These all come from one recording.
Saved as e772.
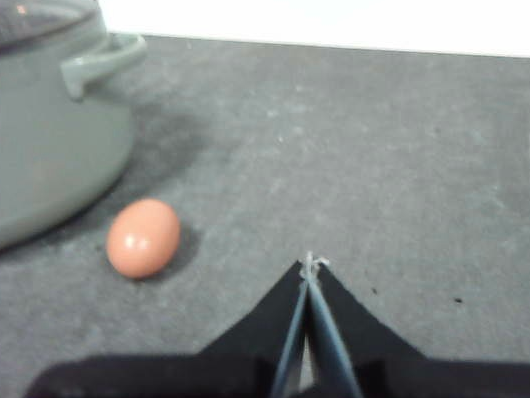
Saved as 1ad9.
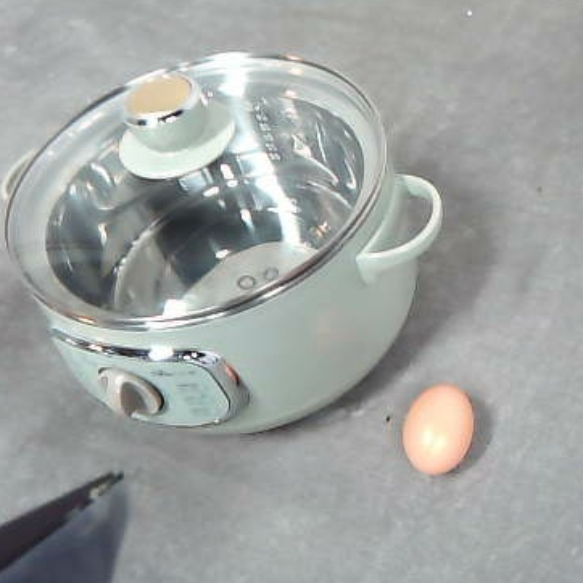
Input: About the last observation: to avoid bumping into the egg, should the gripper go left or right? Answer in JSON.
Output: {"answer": "left"}
